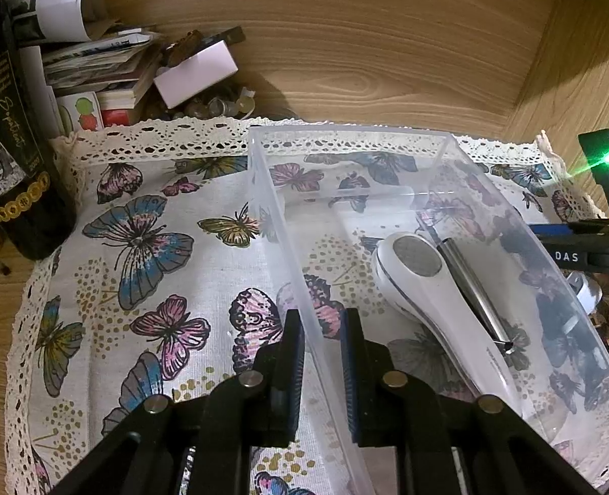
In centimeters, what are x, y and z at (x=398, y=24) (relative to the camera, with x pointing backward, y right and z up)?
(-27.5, 10.3, 25.3)

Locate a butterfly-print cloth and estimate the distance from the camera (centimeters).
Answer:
(146, 268), 18.9 centimeters

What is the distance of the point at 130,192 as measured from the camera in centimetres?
22.4

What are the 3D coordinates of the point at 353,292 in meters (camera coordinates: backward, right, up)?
(-0.199, 0.031, -0.029)

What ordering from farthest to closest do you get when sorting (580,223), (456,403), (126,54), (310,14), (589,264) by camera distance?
(310,14)
(580,223)
(126,54)
(589,264)
(456,403)

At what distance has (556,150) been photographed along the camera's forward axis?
0.314 m

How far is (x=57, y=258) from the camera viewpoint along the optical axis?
0.182 m

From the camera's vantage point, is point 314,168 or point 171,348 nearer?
point 171,348

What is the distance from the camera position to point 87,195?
0.222m

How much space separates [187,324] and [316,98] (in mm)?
289

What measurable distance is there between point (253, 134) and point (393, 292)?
0.411 ft

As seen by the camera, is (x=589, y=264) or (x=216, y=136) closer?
(x=589, y=264)

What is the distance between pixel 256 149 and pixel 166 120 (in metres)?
0.120

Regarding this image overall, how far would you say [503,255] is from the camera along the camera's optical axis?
7.34 inches

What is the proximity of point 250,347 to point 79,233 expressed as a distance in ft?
0.524

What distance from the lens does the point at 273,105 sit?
332 mm

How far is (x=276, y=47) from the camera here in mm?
282

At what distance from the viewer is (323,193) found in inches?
9.51

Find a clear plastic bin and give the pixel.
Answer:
(425,151)

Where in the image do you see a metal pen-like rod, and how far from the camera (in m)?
[473, 293], 0.197 m
